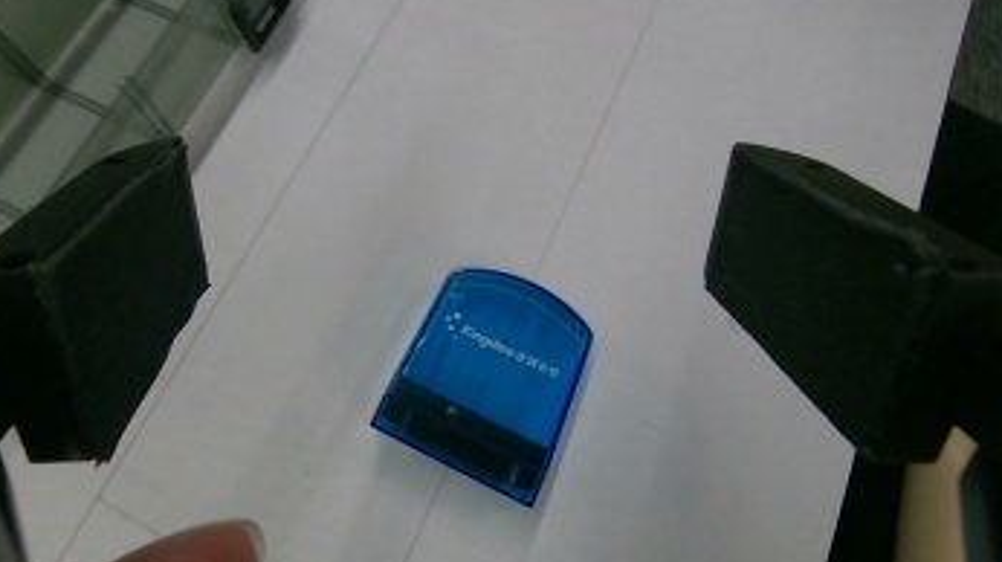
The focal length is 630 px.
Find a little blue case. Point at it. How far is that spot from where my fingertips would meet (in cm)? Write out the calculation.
Where the fingertips would meet: pixel (442, 207), depth: about 10.8 cm
Little blue case: pixel (487, 378), depth: about 18.2 cm
Ahead = object depth - fingertip depth = 18.2 - 10.8 = 7.4 cm
Right of the fingertips: about 1.7 cm
Down from the fingertips: about 4.6 cm
Total distance = sqrt(ahead^2 + right^2 + down^2) = sqrt(7.4^2 + 1.7^2 + 4.6^2) = 8.9 cm
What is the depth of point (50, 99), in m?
0.24
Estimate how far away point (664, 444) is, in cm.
19.3
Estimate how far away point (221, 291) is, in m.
0.21
